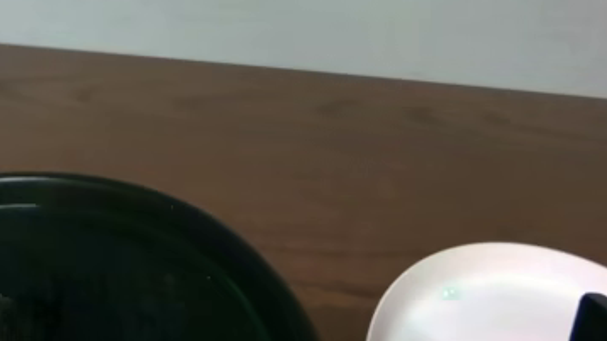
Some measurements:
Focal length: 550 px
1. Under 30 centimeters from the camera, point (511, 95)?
No.
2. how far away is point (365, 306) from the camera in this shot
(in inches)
13.1 inches.
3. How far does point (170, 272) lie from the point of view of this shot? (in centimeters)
33.4 centimeters.
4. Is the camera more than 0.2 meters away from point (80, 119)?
Yes.
